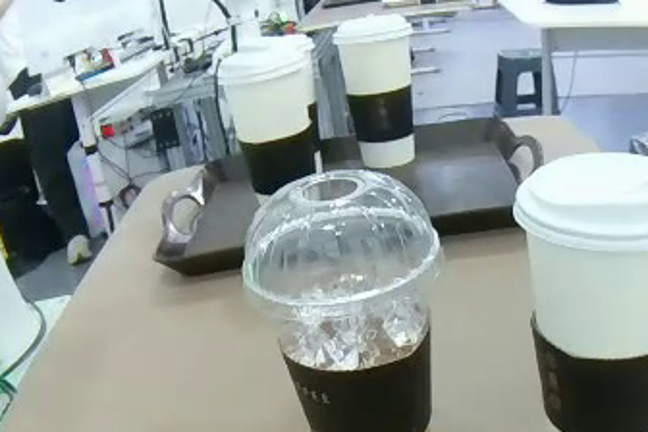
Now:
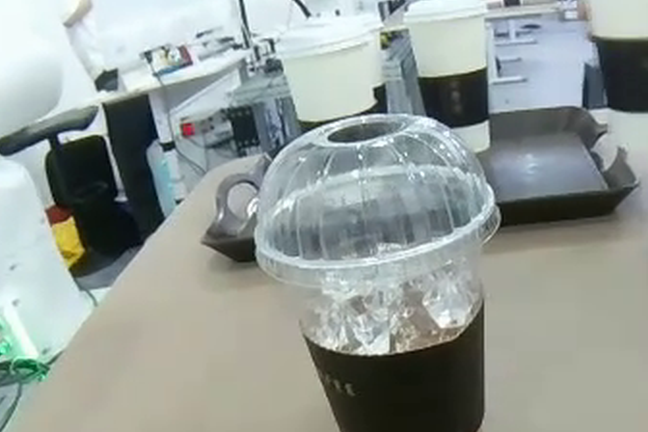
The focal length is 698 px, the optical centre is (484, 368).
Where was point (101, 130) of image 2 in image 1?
[20, 133]
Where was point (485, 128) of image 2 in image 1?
[409, 141]
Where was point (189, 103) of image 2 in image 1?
[110, 105]
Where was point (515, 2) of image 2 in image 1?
[431, 0]
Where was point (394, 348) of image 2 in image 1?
[362, 364]
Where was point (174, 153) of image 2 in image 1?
[97, 156]
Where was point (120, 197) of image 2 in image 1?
[41, 201]
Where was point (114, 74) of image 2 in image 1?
[37, 79]
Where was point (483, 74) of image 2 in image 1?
[407, 89]
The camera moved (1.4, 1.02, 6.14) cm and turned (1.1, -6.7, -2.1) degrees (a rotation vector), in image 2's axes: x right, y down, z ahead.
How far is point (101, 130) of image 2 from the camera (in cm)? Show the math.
Match in image 1: (20, 133)
Lens distortion: too large to triangulate
Depth ~ 291.8 cm
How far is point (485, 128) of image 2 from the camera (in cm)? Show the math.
Match in image 1: (409, 141)
Lens distortion: too large to triangulate
Depth ~ 74.5 cm
